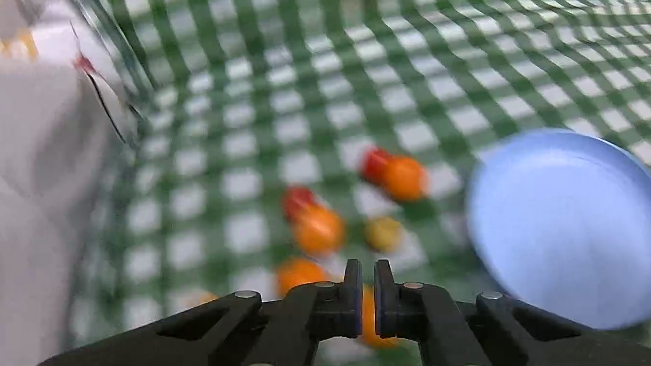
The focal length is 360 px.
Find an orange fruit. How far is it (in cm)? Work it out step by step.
Location: (318, 229)
Edges: (293, 229), (344, 229)
Size in the image = 344 − 293 = 51 px
Physical size ≈ 4.0 cm
Distance = focal length × physical size ÷ size in the image = 360 × 4.0 ÷ 51 = 28.2 cm
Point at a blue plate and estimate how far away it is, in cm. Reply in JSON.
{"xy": [569, 225], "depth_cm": 27.9}
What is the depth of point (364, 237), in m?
0.304
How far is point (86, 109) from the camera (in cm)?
32.2
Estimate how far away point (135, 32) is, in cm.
41.4
